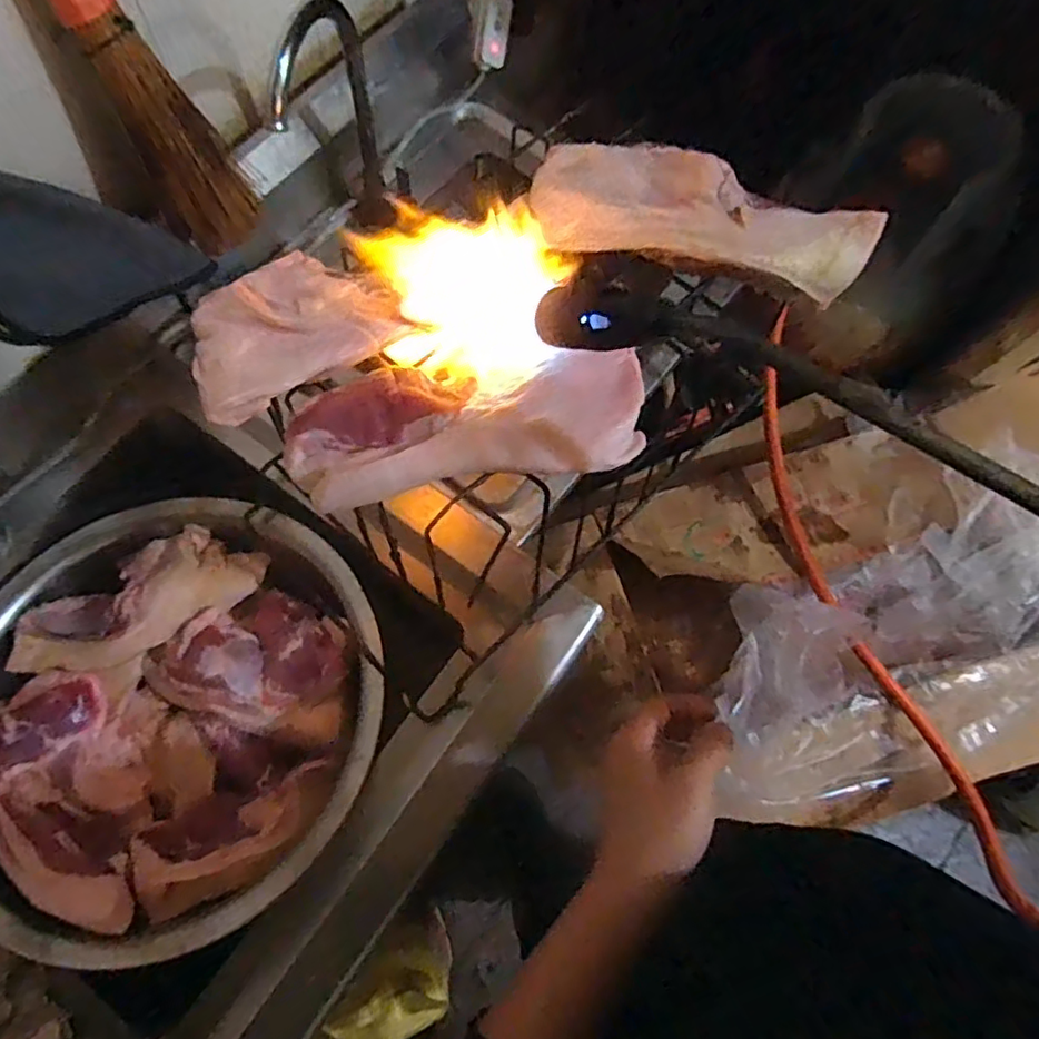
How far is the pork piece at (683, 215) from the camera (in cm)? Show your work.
Edge pixels: (531, 181), (874, 252)
Actual span ~ 24.4 cm
Span in the image = sqrt((874 - 531)**2 + (252 - 181)**2) = 350 px
Focal length ~ 670 px
Distance = focal length * actual span / span in the image = 670 * 24.4 / 350 = 46.7 cm
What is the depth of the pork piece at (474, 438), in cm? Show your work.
Edge pixels: (285, 454), (643, 399)
Actual span ~ 22.6 cm
Span in the image = sqrt((643 - 285)**2 + (454 - 399)**2) = 362 px
Distance = focal length * actual span / span in the image = 670 * 22.6 / 362 = 41.8 cm
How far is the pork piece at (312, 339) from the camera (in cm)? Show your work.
Edge pixels: (199, 397), (395, 297)
Actual span ~ 14.0 cm
Span in the image = sqrt((395 - 199)**2 + (397 - 297)**2) = 220 px
Distance = focal length * actual span / span in the image = 670 * 14.0 / 220 = 42.6 cm
